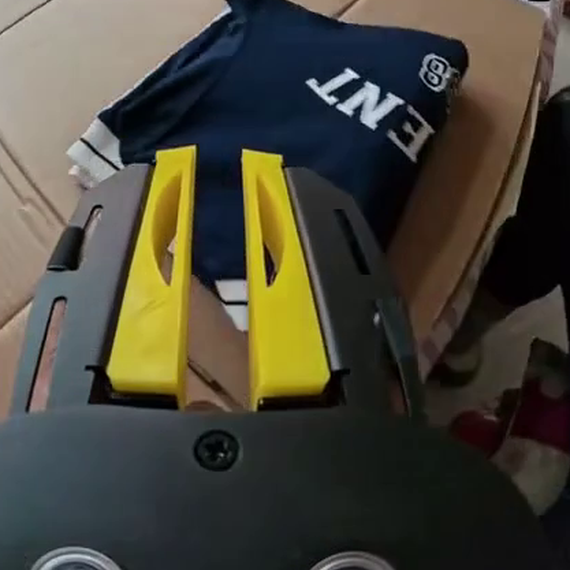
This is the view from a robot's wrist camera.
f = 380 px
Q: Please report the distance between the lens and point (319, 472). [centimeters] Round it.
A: Depth: 6 centimeters.
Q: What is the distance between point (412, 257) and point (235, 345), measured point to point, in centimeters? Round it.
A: It comes to 17 centimeters.
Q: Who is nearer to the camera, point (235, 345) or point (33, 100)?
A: Point (235, 345) is in front.
